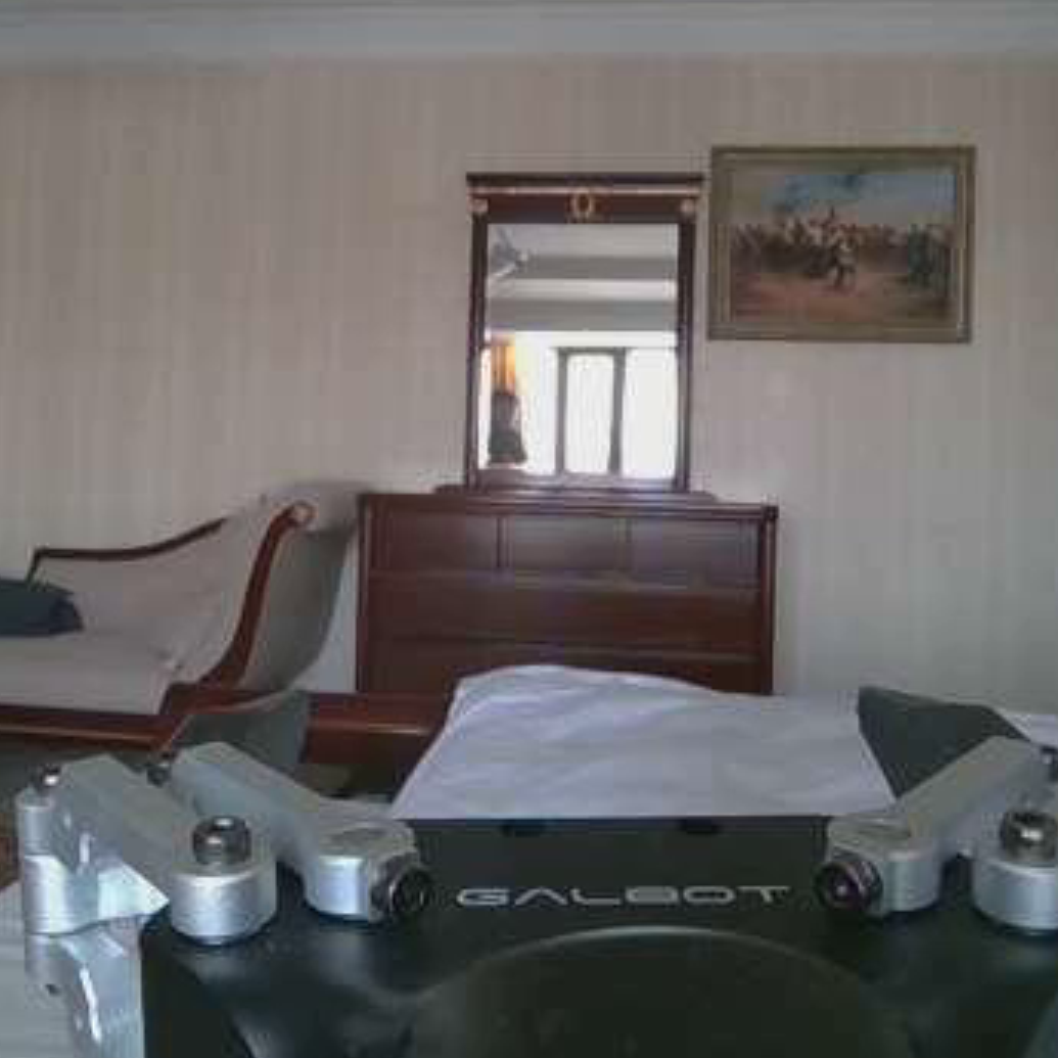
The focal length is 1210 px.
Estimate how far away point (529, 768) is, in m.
1.265
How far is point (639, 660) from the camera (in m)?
3.168
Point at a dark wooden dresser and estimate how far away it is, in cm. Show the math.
Position in the image: (476, 581)
Endpoints: (360, 594), (771, 594)
Size in the image = 771 - 360 = 411 px
True size ~ 108.6 cm
Depth = focal length * true size / size in the image = 1210 * 108.6 / 411 = 319.7 cm
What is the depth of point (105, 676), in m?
3.078
